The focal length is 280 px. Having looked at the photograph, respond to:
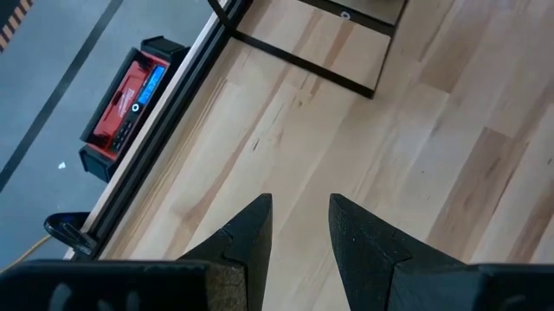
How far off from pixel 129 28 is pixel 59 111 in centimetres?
57.8

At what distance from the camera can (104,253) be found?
0.351 metres

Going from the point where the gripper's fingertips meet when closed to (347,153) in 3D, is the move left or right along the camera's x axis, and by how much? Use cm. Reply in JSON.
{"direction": "right", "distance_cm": 6.7}

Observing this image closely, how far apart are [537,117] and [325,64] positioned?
0.230 m

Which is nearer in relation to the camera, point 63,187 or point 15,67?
point 63,187

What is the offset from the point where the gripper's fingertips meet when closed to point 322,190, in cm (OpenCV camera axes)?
(3.9, 1.8, 20.5)

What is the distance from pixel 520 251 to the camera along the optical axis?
26.9 cm

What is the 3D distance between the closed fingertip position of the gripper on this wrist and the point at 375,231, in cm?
3.9

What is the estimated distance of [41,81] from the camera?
1.524 metres

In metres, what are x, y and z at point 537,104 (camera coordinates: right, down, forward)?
(0.270, -0.055, 0.289)

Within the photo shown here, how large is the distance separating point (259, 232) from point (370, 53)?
1.049 feet

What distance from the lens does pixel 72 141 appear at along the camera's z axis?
1.416 meters

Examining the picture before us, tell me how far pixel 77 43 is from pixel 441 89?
6.087 ft

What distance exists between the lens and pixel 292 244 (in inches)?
12.22

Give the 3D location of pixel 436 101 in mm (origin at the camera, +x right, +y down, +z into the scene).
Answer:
(175, -63, 309)

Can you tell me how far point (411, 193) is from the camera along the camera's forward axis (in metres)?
0.297

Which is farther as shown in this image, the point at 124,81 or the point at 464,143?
the point at 124,81

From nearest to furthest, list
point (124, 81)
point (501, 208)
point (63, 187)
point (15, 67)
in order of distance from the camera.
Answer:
point (501, 208) < point (124, 81) < point (63, 187) < point (15, 67)

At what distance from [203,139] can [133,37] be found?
142.8 centimetres

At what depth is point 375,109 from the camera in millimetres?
320

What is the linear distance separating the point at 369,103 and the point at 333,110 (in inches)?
1.61

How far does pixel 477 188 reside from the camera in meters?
0.285

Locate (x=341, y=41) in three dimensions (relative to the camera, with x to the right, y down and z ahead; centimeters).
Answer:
(7.7, -14.4, 34.3)

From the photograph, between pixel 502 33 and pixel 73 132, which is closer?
pixel 502 33

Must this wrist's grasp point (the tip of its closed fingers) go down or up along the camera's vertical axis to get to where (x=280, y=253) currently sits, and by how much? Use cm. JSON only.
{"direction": "down", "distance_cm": 8.7}

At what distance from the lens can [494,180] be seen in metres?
0.284

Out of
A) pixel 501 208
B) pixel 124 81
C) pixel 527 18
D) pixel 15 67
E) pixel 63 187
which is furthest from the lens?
pixel 15 67
